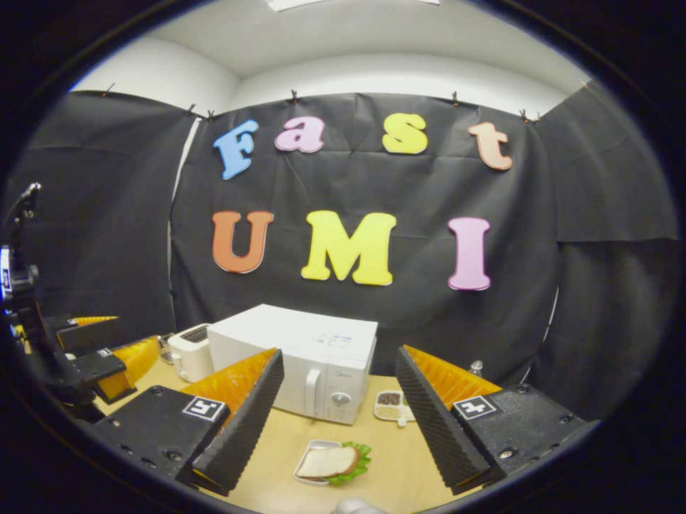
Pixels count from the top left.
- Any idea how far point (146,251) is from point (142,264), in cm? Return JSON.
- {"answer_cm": 7.3}
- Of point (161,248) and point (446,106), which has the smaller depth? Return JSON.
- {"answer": "point (446,106)"}
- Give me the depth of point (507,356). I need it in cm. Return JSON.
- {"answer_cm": 70.6}
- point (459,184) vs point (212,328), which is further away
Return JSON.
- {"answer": "point (459,184)"}
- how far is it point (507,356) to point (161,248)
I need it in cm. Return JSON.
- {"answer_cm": 174.1}
